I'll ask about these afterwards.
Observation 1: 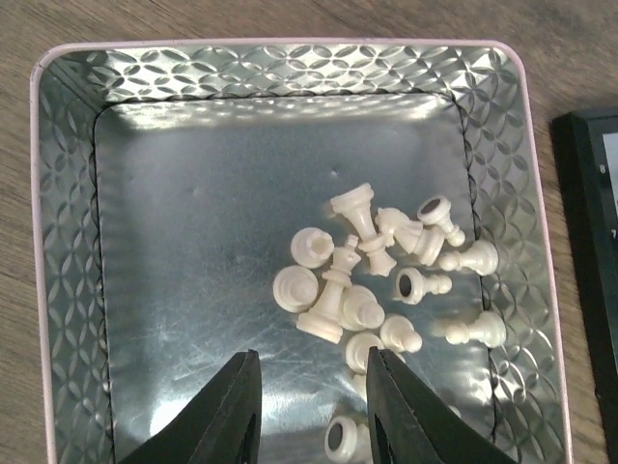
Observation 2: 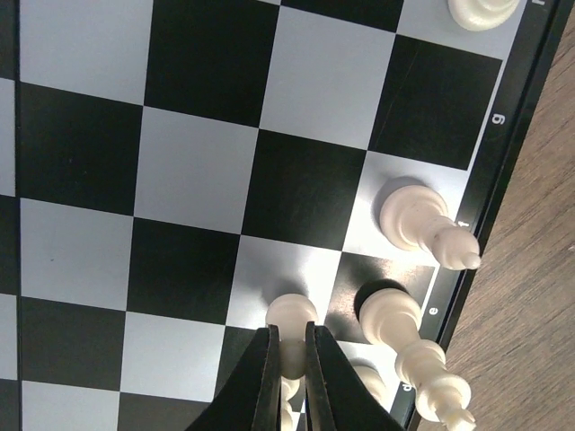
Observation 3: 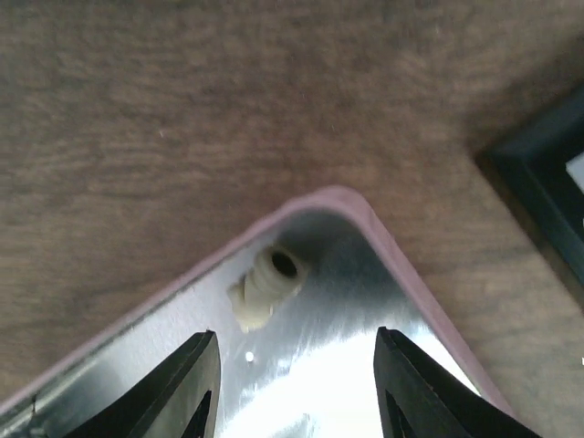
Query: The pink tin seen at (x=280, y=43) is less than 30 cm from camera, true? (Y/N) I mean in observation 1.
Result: Y
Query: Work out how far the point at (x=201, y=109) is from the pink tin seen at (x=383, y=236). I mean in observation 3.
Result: A straight line from the point at (x=201, y=109) to the pink tin seen at (x=383, y=236) would be 7.9 cm long.
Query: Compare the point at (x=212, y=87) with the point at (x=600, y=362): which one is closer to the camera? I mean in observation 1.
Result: Between the point at (x=212, y=87) and the point at (x=600, y=362), the one more in the foreground is the point at (x=212, y=87).
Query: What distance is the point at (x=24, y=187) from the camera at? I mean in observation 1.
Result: As far as I can tell, the point at (x=24, y=187) is 16.0 cm from the camera.
